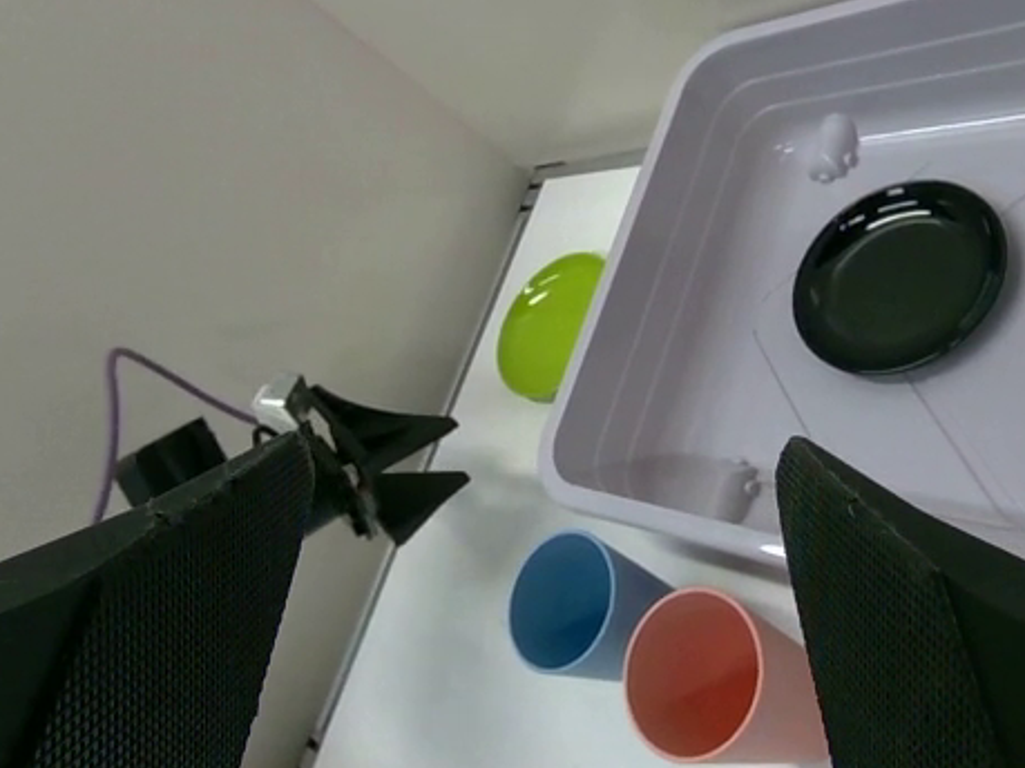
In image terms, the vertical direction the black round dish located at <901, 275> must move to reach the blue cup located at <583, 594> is down.
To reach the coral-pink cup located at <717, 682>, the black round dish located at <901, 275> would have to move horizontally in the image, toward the left.
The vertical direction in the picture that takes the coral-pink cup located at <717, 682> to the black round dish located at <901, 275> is up.
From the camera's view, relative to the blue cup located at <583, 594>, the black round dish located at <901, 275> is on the right.
